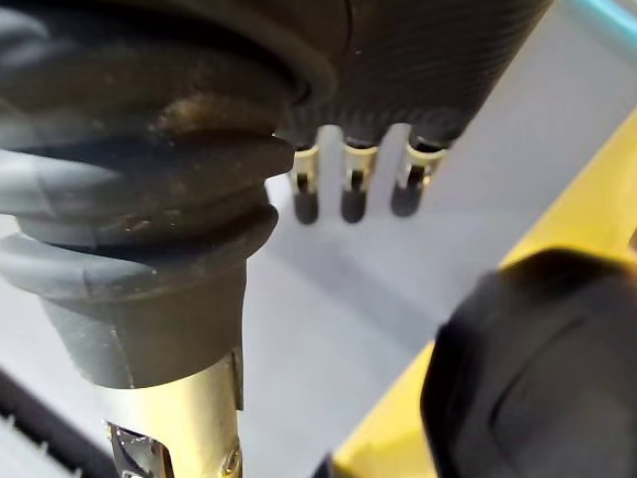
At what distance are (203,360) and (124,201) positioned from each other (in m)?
0.038

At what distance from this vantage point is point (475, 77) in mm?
66

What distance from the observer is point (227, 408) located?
7.8 centimetres

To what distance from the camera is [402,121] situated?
0.269ft

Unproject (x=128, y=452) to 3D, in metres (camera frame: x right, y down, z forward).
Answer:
(-0.043, 0.049, 0.072)

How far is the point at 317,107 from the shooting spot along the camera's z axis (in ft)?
0.233

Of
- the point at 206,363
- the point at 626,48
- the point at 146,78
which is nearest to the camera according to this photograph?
the point at 146,78

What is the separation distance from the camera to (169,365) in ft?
0.212

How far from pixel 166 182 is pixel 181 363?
39mm

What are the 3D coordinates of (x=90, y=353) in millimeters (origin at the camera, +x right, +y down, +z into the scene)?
(-43, 21, 60)

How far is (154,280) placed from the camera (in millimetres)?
51

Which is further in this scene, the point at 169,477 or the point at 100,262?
the point at 169,477

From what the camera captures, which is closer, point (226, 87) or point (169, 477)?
point (226, 87)

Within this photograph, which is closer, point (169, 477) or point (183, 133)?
point (183, 133)

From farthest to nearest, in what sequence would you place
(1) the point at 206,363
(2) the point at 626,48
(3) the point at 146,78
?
(2) the point at 626,48, (1) the point at 206,363, (3) the point at 146,78

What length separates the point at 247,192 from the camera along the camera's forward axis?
0.199 feet

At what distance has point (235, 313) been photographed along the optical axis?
7.1 centimetres

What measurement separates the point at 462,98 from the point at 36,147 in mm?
76

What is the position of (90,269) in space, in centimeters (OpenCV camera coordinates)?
(-3.4, 0.5, 4.9)

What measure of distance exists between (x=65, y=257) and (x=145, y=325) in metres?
0.017

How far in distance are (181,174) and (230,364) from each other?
0.153 ft

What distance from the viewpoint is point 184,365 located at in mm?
66

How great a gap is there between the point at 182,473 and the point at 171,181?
0.238ft
